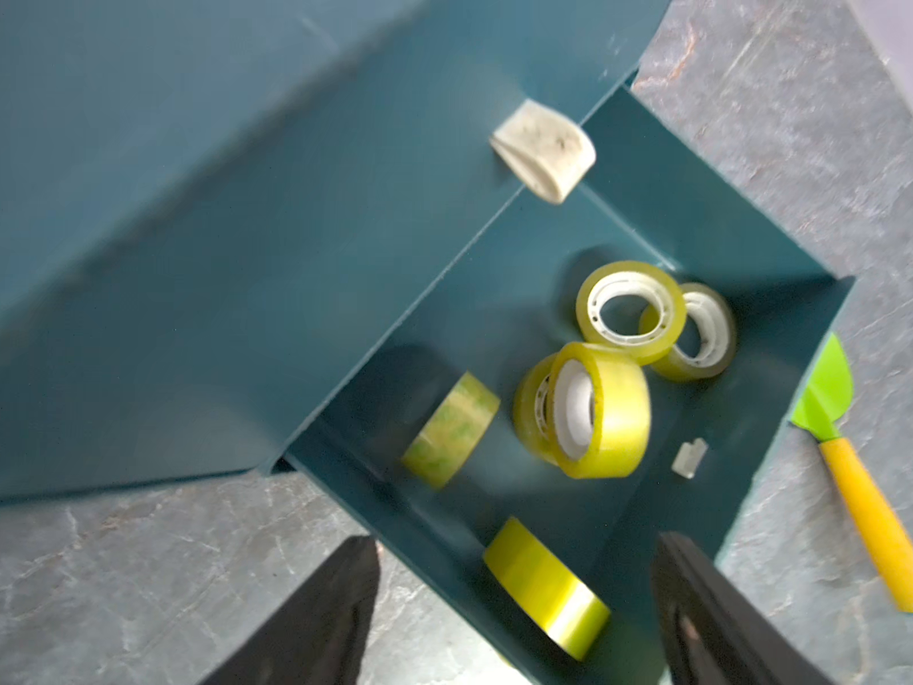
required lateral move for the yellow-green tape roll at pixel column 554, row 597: Right.
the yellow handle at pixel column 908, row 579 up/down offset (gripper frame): Down by 0.145 m.
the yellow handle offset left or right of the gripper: Right by 0.248 m.
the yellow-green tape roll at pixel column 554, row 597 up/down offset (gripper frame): Down by 0.063 m.
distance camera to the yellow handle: 0.238 m.
